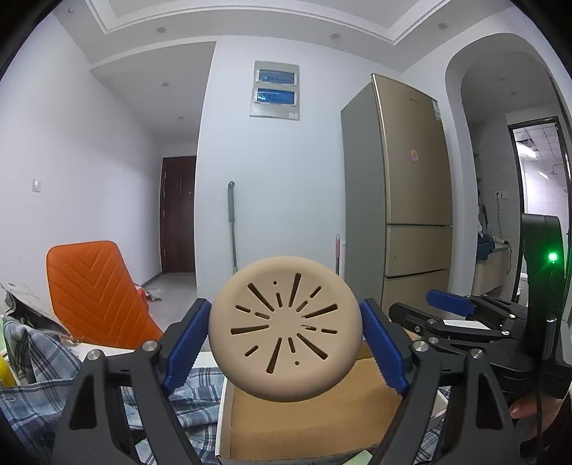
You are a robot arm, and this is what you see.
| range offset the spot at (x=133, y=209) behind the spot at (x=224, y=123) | 1293 millimeters |
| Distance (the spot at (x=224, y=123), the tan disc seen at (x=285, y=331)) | 1415 millimeters |
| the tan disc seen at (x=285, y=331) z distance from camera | 99 millimeters |
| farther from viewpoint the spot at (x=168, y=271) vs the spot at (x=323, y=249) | the spot at (x=168, y=271) |
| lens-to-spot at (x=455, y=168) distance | 1146 millimeters |
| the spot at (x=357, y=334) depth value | 98 millimeters |
